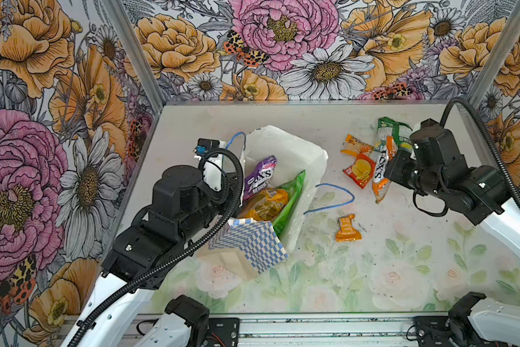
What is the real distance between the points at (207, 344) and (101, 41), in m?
0.818
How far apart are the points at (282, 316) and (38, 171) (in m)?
0.635
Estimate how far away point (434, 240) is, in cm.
90.2
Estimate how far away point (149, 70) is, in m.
1.127
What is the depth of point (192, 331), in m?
0.645
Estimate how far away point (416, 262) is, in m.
0.868
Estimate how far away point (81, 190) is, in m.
0.828
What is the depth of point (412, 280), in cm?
83.9
